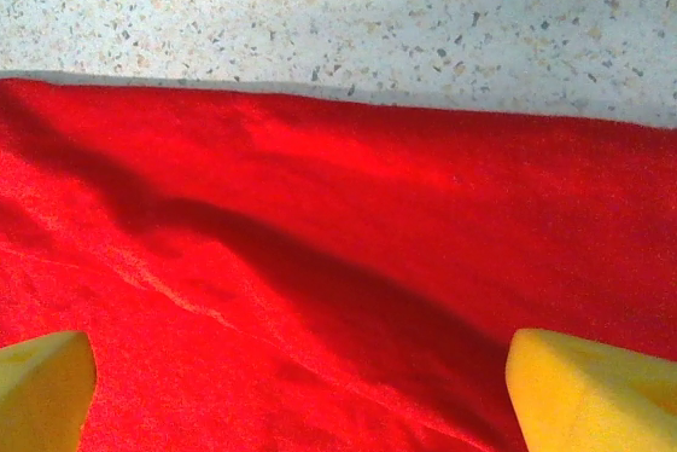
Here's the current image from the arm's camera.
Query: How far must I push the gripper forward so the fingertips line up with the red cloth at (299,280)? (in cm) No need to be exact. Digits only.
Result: 7
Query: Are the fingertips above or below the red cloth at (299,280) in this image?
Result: below
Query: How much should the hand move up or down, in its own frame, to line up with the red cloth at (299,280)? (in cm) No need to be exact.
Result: down: 4
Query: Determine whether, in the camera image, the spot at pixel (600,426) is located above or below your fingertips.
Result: below
